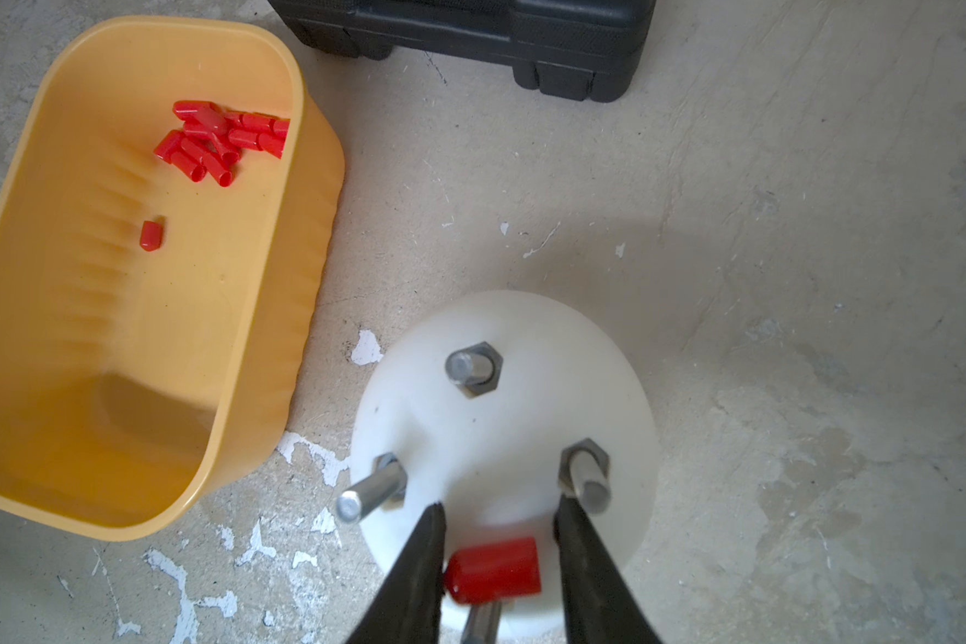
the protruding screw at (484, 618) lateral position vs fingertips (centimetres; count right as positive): -0.4
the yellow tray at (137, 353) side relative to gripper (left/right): left
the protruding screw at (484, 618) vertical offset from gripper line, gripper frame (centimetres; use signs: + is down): 0.7
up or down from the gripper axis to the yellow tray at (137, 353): down
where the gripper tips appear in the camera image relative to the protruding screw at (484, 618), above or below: above
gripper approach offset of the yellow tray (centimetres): 14.4
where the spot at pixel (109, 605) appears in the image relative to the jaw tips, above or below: below
